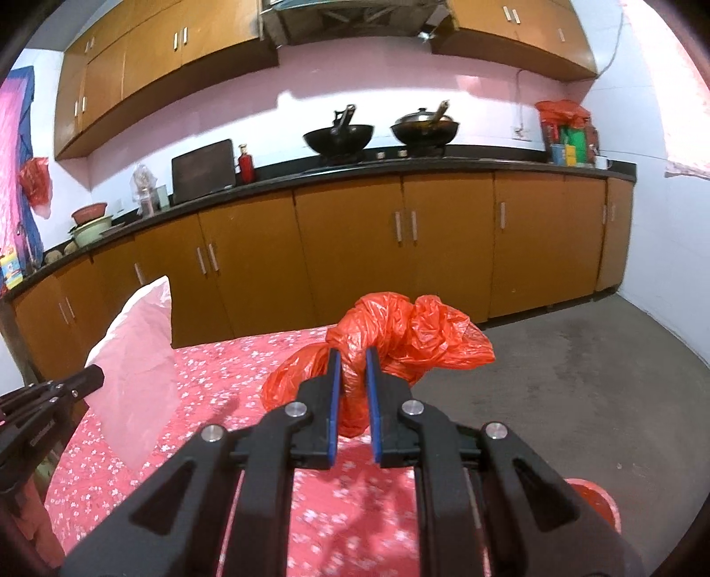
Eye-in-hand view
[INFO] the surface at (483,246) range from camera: 39 in.
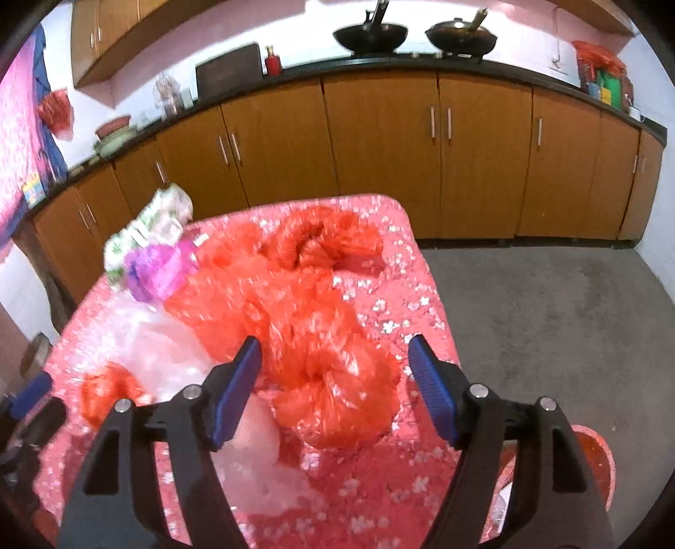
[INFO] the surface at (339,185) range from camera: 36 in.
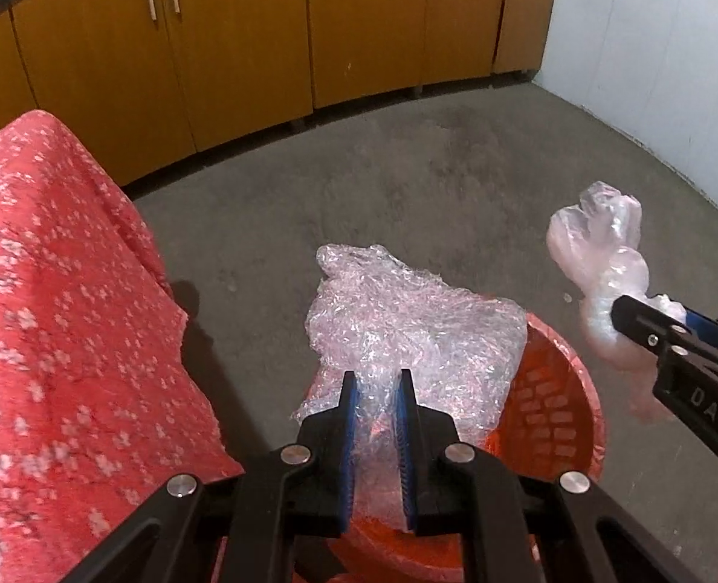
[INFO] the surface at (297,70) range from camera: 37 in.
